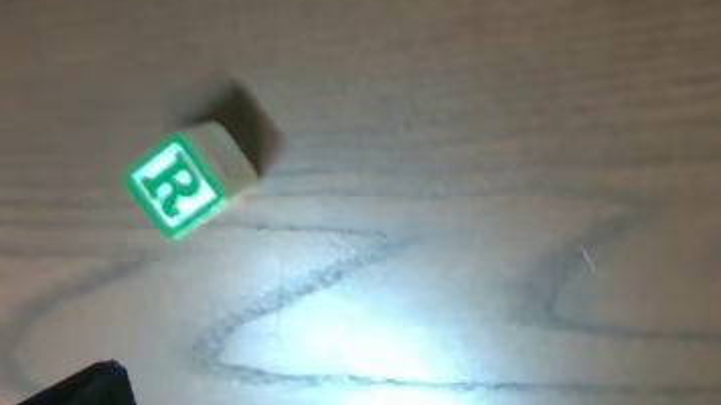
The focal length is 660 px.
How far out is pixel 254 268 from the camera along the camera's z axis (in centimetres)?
27.3

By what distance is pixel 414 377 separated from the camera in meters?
0.27

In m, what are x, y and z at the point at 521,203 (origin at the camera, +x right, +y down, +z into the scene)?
(0.060, 0.000, 0.240)

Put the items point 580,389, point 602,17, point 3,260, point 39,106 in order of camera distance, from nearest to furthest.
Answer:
point 602,17 → point 580,389 → point 39,106 → point 3,260

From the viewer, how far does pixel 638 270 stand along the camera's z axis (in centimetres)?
23.5

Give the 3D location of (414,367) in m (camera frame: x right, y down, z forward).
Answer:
(0.022, 0.066, 0.266)

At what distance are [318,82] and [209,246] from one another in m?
0.08

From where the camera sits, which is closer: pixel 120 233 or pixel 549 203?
pixel 549 203

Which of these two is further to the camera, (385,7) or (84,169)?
(84,169)

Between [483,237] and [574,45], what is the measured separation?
78 millimetres

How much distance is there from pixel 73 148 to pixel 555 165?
19.1 cm

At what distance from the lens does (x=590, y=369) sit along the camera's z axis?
0.816 feet

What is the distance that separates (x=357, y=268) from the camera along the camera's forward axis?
26.2 centimetres

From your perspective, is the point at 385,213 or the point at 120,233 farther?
the point at 120,233

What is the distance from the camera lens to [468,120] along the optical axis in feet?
0.78

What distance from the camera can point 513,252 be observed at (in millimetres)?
245

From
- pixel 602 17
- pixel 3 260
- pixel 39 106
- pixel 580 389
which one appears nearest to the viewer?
pixel 602 17

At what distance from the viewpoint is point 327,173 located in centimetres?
25.6

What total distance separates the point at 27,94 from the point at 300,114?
11.3 cm

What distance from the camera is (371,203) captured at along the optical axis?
255mm

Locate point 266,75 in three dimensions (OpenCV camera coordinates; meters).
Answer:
(-0.035, -0.048, 0.253)

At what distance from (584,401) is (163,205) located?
0.17 meters

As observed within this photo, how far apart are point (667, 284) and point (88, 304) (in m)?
0.24
